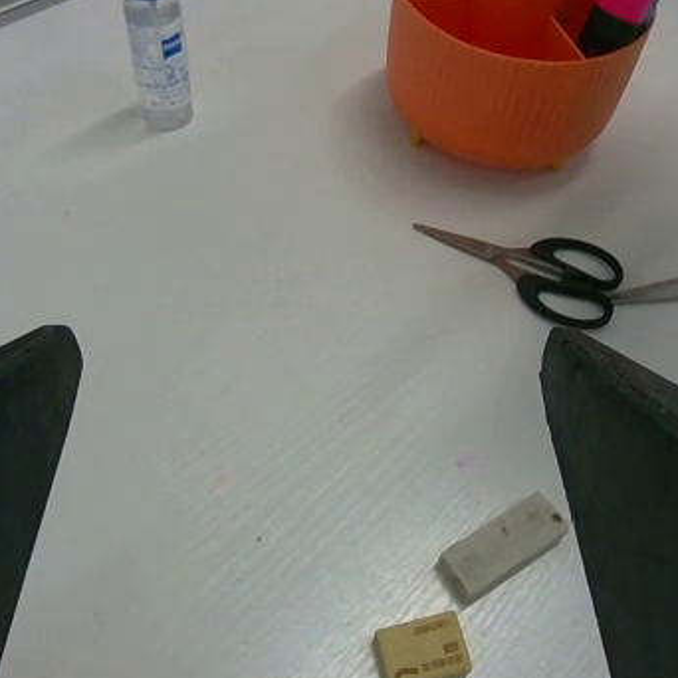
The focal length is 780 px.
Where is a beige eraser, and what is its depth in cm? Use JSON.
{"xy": [419, 651], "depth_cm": 28.9}
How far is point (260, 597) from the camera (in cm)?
31.0
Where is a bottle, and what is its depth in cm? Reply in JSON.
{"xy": [159, 28], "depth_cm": 42.8}
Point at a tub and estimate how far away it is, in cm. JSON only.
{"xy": [490, 100], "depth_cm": 41.2}
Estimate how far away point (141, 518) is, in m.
0.327
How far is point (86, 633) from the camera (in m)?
0.297
